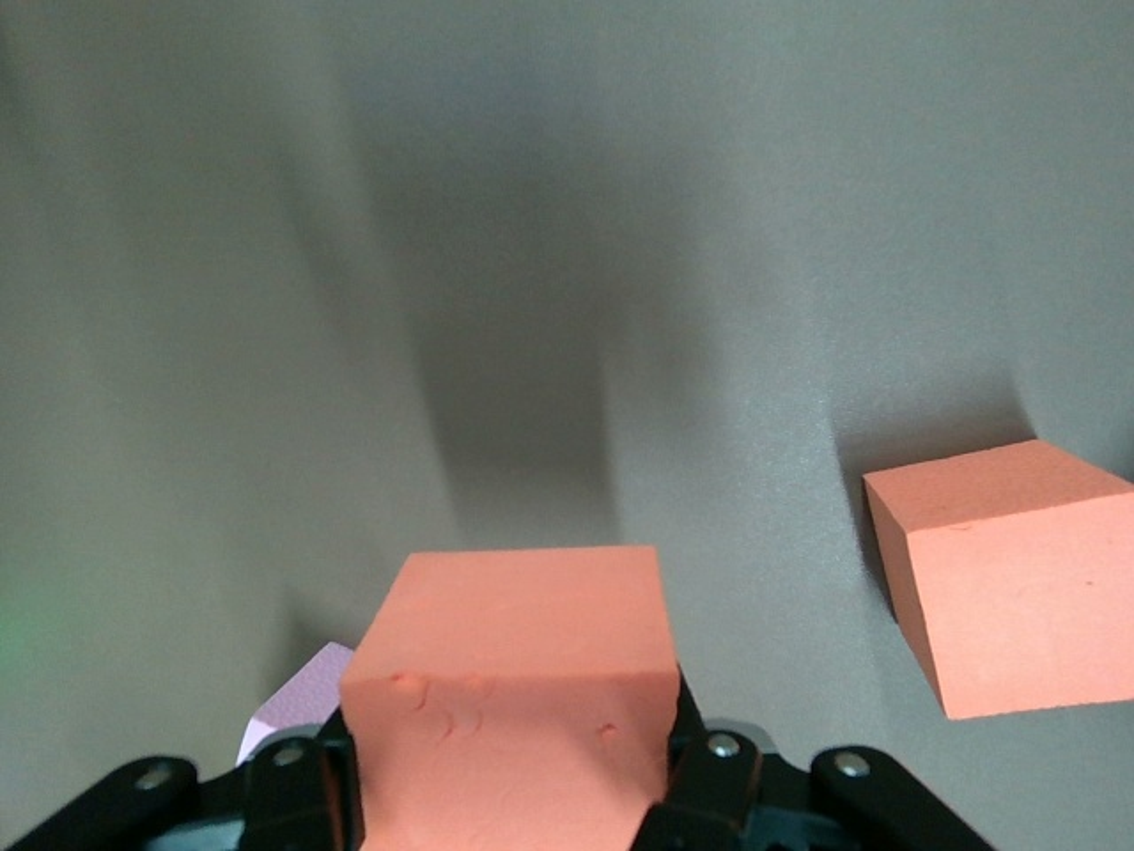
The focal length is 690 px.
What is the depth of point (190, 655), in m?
0.325
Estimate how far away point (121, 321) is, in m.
0.296
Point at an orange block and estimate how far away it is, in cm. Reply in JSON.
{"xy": [1005, 541], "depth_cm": 18.9}
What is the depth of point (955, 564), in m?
0.193
